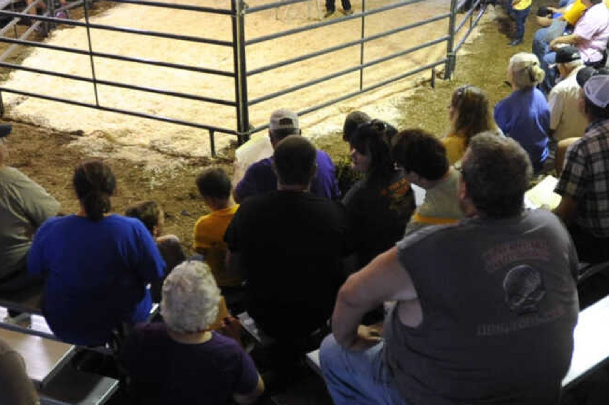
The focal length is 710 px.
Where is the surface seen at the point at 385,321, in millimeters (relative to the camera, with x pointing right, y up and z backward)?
(278, -408, -2450)

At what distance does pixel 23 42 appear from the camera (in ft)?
21.6

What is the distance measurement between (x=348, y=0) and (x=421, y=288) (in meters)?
9.40

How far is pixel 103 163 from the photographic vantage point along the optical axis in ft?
9.51

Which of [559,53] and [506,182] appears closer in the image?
[506,182]

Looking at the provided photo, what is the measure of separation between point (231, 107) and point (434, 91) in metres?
2.25

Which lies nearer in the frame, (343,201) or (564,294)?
(564,294)

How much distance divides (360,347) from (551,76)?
5.48 metres

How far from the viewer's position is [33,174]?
5947 millimetres

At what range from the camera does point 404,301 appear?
2.24 meters

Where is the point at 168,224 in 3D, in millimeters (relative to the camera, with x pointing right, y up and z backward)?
(-977, -155, -5162)

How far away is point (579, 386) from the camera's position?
3.51 metres

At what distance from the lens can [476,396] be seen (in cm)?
228

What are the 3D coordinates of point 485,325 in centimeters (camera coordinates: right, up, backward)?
(55, -37, -215)

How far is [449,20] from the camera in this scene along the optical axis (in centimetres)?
834

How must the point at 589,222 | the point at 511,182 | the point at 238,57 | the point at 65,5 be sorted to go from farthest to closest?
1. the point at 65,5
2. the point at 238,57
3. the point at 589,222
4. the point at 511,182

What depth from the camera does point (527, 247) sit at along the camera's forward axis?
7.00ft

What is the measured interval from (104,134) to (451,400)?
5.15 m

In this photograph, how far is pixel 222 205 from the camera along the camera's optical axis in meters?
3.58

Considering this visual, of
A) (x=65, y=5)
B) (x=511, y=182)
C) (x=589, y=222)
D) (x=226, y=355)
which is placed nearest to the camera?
(x=511, y=182)

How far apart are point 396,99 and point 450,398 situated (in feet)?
18.3

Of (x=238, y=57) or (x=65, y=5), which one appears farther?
(x=65, y=5)

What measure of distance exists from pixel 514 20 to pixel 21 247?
8289 millimetres
